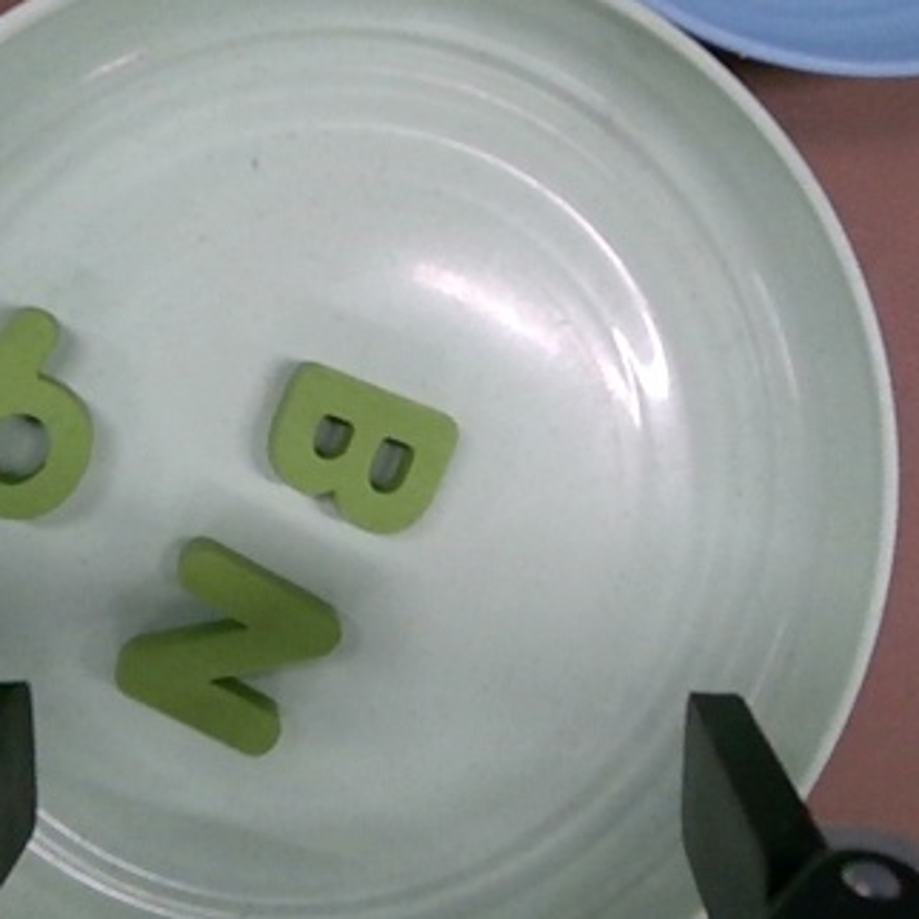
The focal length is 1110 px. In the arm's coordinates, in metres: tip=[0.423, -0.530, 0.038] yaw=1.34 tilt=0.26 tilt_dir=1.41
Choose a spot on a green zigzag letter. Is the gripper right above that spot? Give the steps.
Green zigzag letter: at (184, 672)
Spot straight below the gripper: (325, 666)
Error right in the picture ~ -0.024 m
Error up in the picture ~ 0.002 m
Picture right, in the arm's axes = (cos(yaw), sin(yaw)) = (cos(1.34), sin(1.34)) = (0.229, 0.973)
Picture up, in the arm's axes = (-sin(yaw), cos(yaw)) = (-0.973, 0.229)
Move = error right * picture right + error up * picture up = -0.024 * (0.229, 0.973) + 0.002 * (-0.973, 0.229) = (-0.007, -0.023) m
New position = tip + move = (0.423, -0.530) + (-0.007, -0.023) = (0.416, -0.553) m
Distance to move = sqrt((-0.007)**2 + (-0.023)**2) = 0.024 m
Lined up (within 0.02 m)? 0.024 >= 0.02, so no
